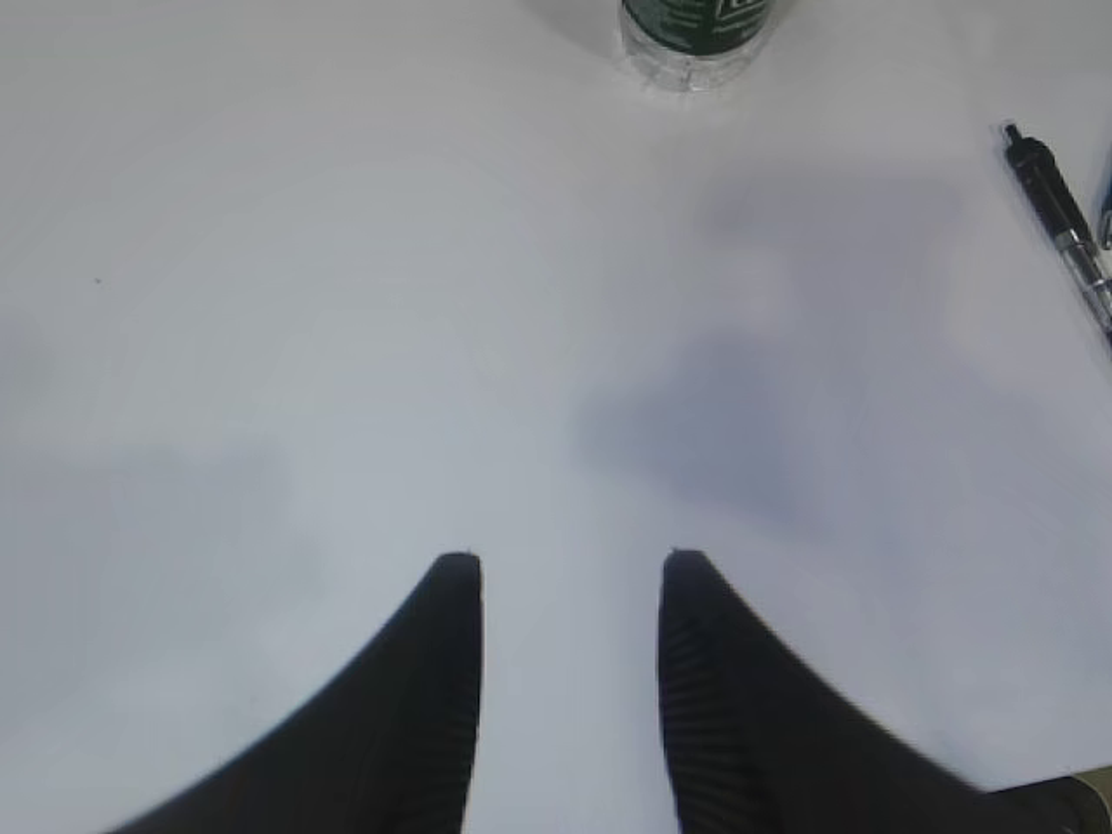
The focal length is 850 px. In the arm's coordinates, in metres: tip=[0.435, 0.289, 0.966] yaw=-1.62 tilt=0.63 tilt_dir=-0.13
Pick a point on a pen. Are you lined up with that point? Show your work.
Pen: at (1062, 209)
Where the gripper would land if lowered straight down: (534, 615)
Gap right in the picture ≈ 0.210 m
Gap up in the picture ≈ 0.161 m
Picture right, in the arm's axes = (cos(yaw), sin(yaw)) = (cos(-1.62), sin(-1.62)) = (-0.049, -0.999)
Picture up, in the arm's axes = (-sin(yaw), cos(yaw)) = (0.999, -0.049)
Move = gap right * picture right + gap up * picture up = 0.210 * (-0.049, -0.999) + 0.161 * (0.999, -0.049) = (0.151, -0.218) m
Target = tip + move = (0.435, 0.289) + (0.151, -0.218) = (0.586, 0.071) m
Length of the move = sqrt(0.151^2 + (-0.218)^2) = 0.265 m
Lined up (within 0.02 m)? 0.265 >= 0.02, so no
